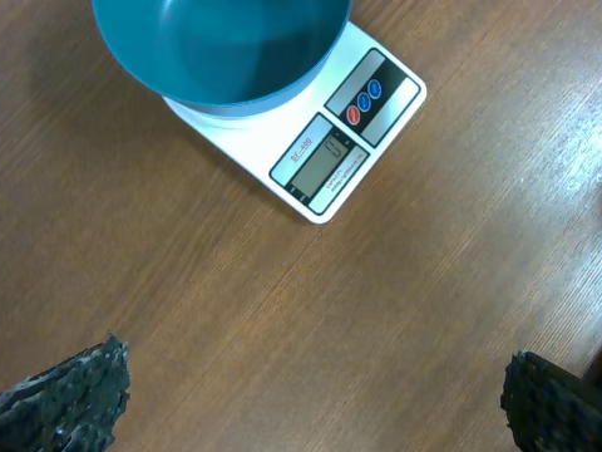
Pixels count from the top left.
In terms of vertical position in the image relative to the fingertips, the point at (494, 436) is further down.
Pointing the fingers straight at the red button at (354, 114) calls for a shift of 2.6 cm to the right and 0.7 cm up.
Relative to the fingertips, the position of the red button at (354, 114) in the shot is higher.
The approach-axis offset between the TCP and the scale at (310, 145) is 25.8 cm.
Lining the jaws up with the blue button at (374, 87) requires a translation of 4.3 cm to the right and 2.7 cm up.
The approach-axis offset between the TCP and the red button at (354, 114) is 27.3 cm.
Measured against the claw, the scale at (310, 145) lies left.
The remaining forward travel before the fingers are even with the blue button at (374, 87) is 28.6 cm.
